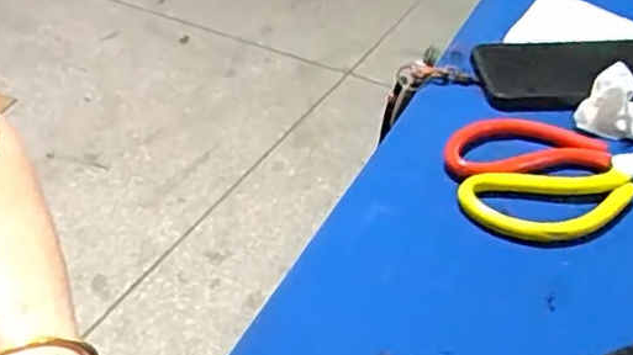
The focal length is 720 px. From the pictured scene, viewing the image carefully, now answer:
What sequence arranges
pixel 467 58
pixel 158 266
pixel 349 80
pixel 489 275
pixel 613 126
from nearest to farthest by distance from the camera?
pixel 489 275
pixel 613 126
pixel 467 58
pixel 158 266
pixel 349 80

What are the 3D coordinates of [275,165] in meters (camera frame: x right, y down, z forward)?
(-0.098, -0.027, 1.707)

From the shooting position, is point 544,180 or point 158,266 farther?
point 158,266

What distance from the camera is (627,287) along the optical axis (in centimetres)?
41.5

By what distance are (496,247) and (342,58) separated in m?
1.679

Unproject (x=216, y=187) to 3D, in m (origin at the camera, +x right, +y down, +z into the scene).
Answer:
(-0.233, 0.024, 1.659)

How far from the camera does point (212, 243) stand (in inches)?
57.66

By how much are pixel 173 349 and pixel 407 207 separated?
0.943m

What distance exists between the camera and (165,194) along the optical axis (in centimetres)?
166.2

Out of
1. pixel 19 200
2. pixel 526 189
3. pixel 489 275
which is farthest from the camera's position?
pixel 526 189

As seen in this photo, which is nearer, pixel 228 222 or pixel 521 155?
pixel 521 155

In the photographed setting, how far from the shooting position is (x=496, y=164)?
48.1cm

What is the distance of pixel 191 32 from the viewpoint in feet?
6.949

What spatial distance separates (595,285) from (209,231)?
3.812ft

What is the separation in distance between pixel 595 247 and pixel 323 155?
1.293 m

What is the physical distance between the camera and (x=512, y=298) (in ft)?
1.332

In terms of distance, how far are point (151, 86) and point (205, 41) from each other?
0.698ft

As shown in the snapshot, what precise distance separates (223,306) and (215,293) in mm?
32

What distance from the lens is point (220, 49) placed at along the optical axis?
6.714ft

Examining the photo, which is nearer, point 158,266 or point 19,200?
point 19,200

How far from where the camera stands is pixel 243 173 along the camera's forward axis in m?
1.691

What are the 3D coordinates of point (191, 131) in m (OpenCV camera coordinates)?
(-0.320, -0.118, 1.830)

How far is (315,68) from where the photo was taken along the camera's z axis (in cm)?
204.1
